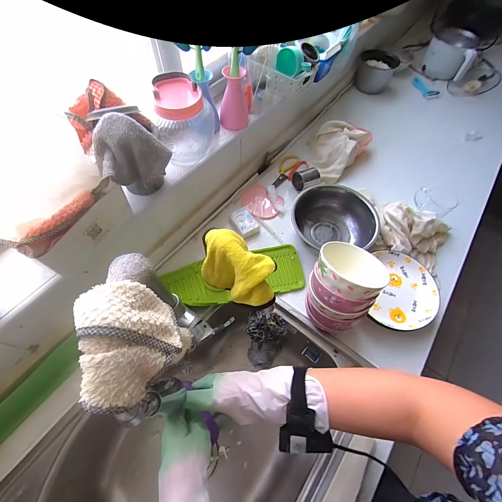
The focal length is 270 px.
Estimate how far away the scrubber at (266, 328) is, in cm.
58.1
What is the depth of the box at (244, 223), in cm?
67.9
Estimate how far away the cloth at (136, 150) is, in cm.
41.1
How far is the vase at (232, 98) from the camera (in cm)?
59.8
